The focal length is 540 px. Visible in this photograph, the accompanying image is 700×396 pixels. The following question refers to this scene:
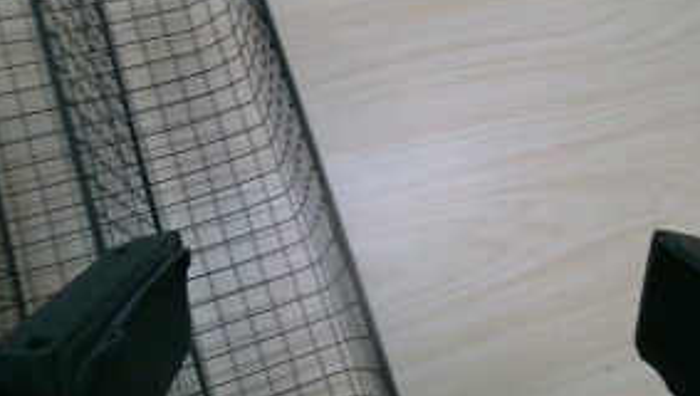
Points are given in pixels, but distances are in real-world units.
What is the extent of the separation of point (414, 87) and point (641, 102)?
0.162 meters

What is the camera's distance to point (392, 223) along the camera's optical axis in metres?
0.316

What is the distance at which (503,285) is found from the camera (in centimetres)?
31.6

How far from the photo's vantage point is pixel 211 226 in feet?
0.984

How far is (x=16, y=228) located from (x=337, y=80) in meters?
0.197

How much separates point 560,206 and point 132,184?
0.256m

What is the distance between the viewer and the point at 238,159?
1.023ft

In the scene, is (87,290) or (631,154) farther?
(631,154)

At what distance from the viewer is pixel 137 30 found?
0.323 meters

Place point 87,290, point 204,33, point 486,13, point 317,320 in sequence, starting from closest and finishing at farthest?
1. point 87,290
2. point 317,320
3. point 204,33
4. point 486,13

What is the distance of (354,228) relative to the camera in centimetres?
31.2

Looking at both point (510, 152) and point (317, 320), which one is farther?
point (510, 152)

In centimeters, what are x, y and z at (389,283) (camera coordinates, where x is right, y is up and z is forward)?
(2.3, -4.9, 30.6)

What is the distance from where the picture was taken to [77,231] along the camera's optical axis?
0.943 feet

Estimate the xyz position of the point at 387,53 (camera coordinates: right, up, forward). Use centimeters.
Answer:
(2.4, 9.2, 34.6)

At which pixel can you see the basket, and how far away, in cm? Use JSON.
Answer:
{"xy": [21, 112], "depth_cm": 29.9}

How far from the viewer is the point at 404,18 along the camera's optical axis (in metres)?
0.356

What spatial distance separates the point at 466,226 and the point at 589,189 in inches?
3.53
